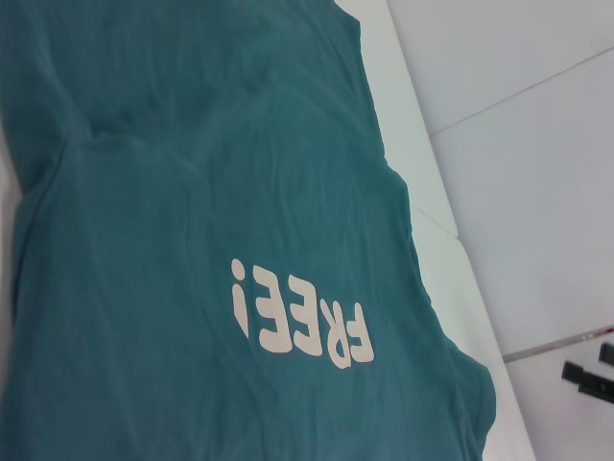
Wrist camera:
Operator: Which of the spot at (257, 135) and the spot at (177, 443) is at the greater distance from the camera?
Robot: The spot at (257, 135)
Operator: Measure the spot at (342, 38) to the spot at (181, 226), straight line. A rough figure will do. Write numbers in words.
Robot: Forty-nine centimetres
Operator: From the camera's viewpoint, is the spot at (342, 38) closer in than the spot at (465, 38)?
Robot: Yes
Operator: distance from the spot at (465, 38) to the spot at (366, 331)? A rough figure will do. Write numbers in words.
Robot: Sixty-six centimetres
